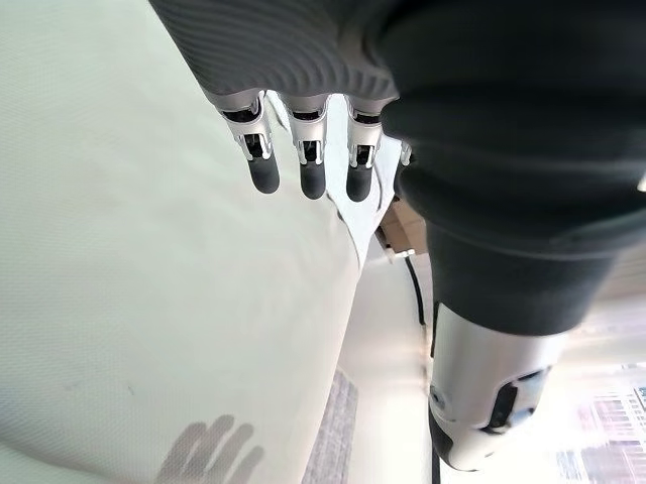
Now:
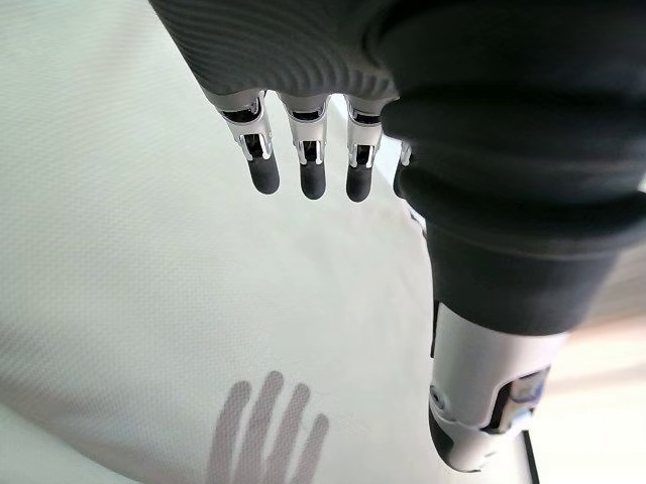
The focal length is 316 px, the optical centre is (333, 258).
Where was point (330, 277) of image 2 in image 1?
[192, 248]
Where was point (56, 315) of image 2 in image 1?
out of view
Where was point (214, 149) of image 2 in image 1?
[44, 91]
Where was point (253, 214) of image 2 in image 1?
[91, 170]
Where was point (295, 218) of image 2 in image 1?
[154, 180]
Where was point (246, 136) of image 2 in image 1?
on the gripper
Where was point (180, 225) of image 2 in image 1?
out of view
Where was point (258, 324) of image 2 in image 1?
[79, 290]
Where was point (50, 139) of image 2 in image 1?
out of view
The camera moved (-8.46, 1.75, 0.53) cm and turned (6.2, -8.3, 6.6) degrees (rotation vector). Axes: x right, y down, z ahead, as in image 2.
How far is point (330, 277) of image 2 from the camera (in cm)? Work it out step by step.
Same point in image 1: (192, 248)
Lens distortion: small
Without the rotation = (192, 248) rotated by (-6.2, 8.3, -6.6) degrees = (245, 295)
Shift in x = 245 - 330 = -85 px
Pixels from centre = 245 - 333 = -88 px
Depth = (focal length · move right - pixels from centre · move ahead) / shift = (316 · (-8.46) - (-88) · 0.53) / (-85) = (-2673.36 - (-46.64)) / (-85) = -2626.72 / (-85) = 30.9 cm
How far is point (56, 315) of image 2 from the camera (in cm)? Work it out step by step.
Same point in image 1: out of view, so can't triangulate
Estimated depth ≈ 17.2 cm
